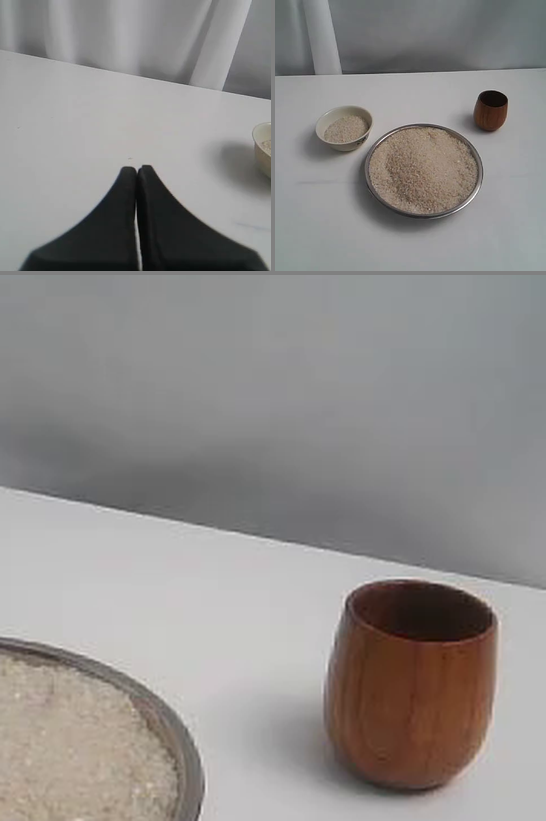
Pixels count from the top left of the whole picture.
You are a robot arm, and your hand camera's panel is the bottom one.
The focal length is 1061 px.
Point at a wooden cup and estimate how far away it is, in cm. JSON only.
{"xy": [408, 683], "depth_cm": 43.6}
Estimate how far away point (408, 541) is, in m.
0.766
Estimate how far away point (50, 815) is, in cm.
39.6
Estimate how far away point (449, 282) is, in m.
0.677
